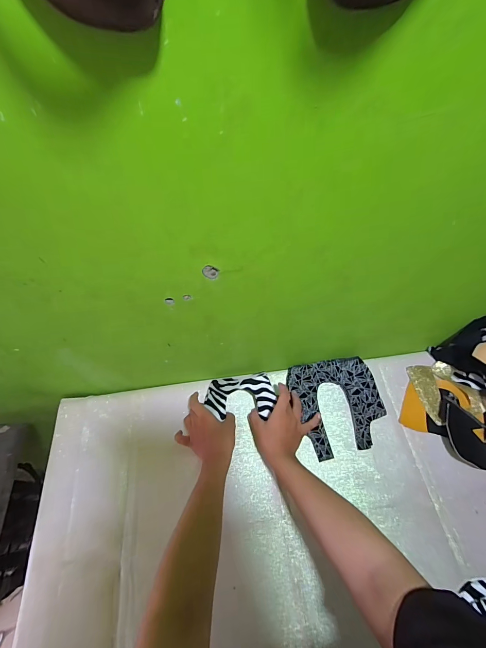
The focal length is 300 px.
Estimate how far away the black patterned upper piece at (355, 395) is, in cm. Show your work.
Edge pixels: (326, 360), (361, 450)
Real size ~ 19.0 cm
Apparent size = sqrt((361 - 326)**2 + (450 - 360)**2) = 97 px
Depth = focal length * real size / apparent size = 300 * 19.0 / 97 = 58.8 cm
